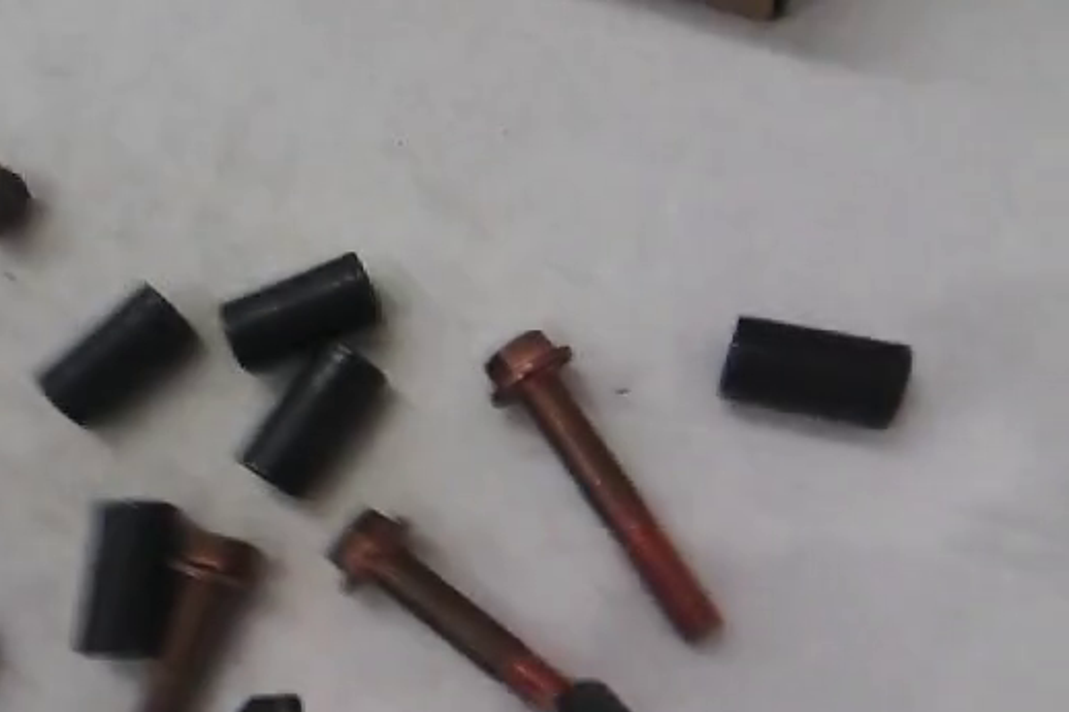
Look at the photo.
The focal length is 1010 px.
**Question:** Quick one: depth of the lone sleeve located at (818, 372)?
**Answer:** 19.3 centimeters

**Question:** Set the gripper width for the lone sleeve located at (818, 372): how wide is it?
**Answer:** 1.7 centimeters

